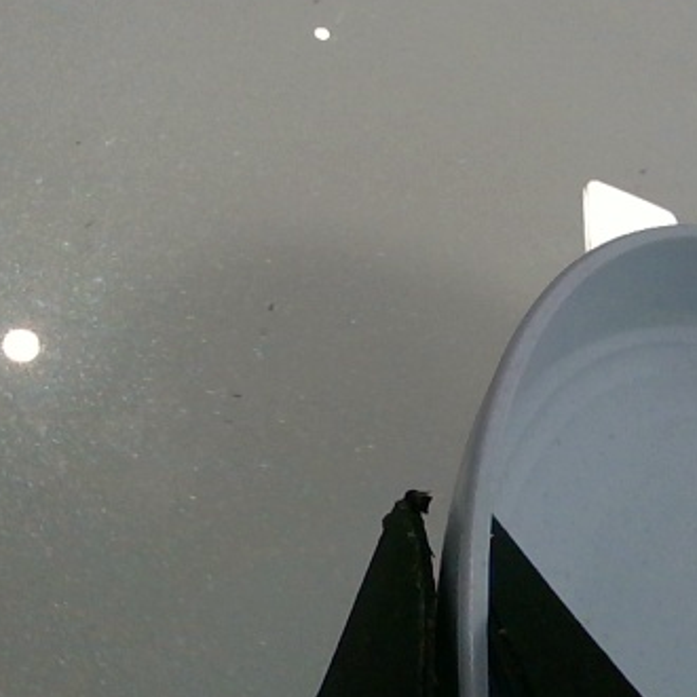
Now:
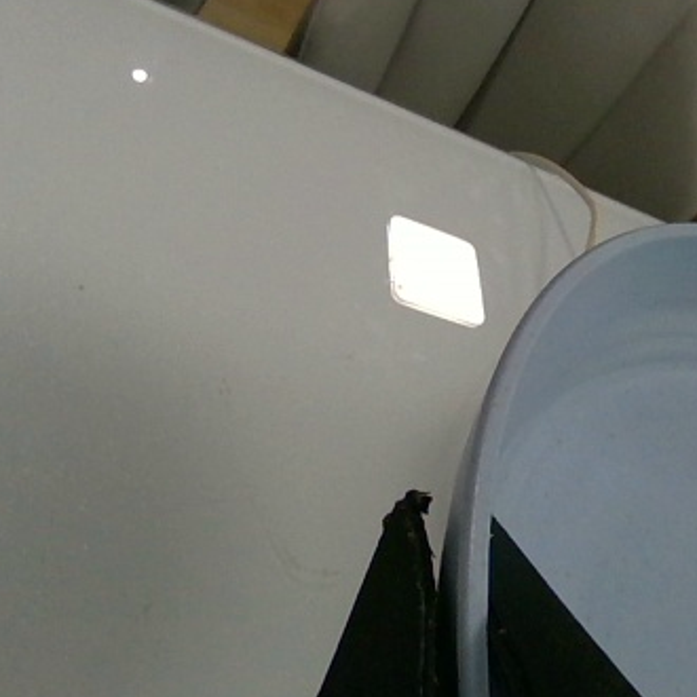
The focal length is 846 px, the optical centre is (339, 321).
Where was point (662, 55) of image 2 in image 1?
out of view
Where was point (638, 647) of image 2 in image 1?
moved
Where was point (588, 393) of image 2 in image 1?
moved
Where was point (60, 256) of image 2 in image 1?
[609, 128]
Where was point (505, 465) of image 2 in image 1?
moved
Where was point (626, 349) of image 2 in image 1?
moved
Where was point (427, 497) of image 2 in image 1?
on the gripper
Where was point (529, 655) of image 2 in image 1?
on the gripper
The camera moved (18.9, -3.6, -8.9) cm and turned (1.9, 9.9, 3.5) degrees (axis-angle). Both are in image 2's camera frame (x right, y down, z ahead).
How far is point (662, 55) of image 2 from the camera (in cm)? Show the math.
In image 1: out of view, so can't triangulate
Depth by eye: about 85.2 cm
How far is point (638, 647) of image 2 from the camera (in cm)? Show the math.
In image 1: it moved, so can't triangulate
Depth by eye: about 12.5 cm
